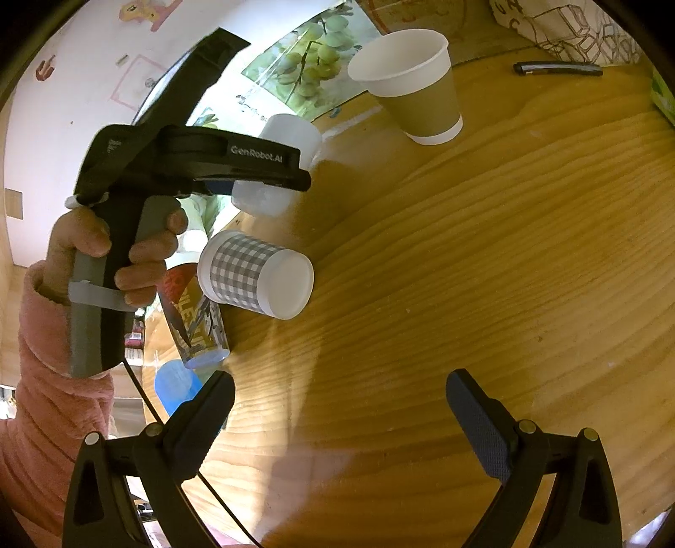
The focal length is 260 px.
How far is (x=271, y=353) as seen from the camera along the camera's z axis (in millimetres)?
232

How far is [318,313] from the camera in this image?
0.209m

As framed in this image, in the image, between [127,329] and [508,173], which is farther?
[508,173]

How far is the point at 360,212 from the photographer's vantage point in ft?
0.664

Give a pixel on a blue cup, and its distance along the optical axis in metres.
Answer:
(175,387), 0.249 metres

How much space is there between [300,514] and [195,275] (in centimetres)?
27.1

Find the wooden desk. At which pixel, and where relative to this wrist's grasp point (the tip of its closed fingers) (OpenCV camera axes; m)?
(484,274), offset (0.087, -0.051, 0.015)

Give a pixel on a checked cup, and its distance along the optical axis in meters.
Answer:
(252, 274), 0.177 meters

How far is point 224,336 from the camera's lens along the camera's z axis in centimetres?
25.7

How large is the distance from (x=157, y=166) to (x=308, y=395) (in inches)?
7.48

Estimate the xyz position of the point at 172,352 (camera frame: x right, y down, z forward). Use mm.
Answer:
(-292, 95, 375)

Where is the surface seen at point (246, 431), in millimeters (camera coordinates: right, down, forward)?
(-102, 143, 239)

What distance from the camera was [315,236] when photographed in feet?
0.736

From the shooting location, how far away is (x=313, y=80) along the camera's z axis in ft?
0.773

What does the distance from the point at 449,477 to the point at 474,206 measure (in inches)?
7.16

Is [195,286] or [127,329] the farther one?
[195,286]

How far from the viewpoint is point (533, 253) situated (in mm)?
127

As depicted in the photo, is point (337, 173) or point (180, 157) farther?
point (337, 173)

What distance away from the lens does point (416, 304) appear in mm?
167

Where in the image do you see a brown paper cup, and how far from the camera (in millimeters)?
[417,97], 124 millimeters

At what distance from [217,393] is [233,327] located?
0.194 meters

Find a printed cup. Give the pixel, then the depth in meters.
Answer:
(194, 316), 0.234 meters
